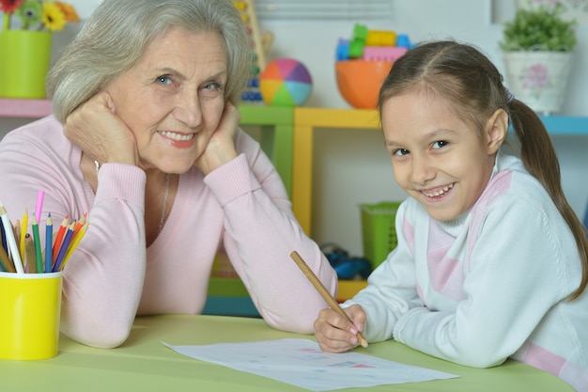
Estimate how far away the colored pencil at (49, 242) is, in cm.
170.9
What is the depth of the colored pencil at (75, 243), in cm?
175.5
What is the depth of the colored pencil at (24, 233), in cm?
171.9
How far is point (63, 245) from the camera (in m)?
1.73
